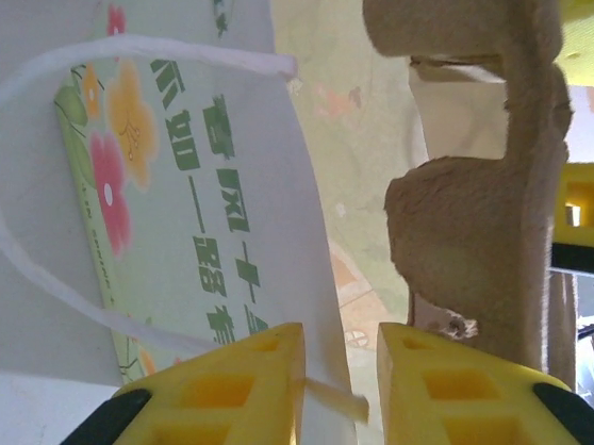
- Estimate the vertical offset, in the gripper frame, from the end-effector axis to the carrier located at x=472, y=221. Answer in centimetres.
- Shift 2.7 cm up.
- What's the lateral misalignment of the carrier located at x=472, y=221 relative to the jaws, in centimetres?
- It comes to 2.8 cm to the right.
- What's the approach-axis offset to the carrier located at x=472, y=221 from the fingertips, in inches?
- 0.3 in more.
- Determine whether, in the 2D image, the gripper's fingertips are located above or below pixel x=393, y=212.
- In the 2D image, the gripper's fingertips are below pixel x=393, y=212.
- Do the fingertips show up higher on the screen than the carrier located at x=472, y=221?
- No.
